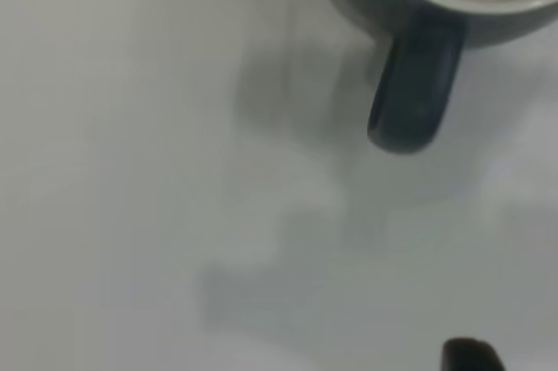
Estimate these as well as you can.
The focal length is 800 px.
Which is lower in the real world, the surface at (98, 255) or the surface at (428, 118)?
surface at (98, 255)
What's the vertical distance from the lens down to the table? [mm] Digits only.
301
